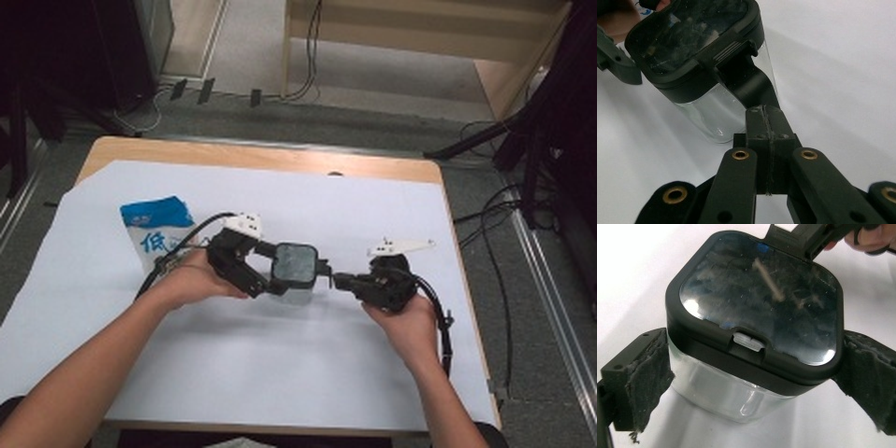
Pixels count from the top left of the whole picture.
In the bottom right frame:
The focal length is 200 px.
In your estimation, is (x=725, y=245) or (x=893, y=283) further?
(x=893, y=283)

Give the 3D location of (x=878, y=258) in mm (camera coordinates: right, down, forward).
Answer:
(220, -131, 357)

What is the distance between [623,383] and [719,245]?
69mm

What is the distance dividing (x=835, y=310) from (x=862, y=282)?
0.797 feet

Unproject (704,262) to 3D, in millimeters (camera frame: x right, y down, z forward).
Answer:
(-17, -31, 82)

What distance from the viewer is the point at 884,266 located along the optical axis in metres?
0.344

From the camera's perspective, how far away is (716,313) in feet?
0.253

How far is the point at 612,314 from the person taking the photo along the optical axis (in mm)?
154

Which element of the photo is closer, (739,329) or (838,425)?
(739,329)

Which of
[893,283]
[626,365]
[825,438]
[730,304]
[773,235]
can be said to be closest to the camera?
[626,365]

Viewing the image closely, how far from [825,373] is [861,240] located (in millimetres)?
156

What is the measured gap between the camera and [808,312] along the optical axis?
0.091 metres

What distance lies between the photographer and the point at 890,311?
0.273 m

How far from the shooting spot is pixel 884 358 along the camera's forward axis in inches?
2.89

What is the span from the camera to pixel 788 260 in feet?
0.322

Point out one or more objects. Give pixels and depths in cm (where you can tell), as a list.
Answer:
- lid (756, 298): 8.7 cm
- container (718, 392)

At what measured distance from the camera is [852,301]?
0.262m

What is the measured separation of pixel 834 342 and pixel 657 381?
0.071 m
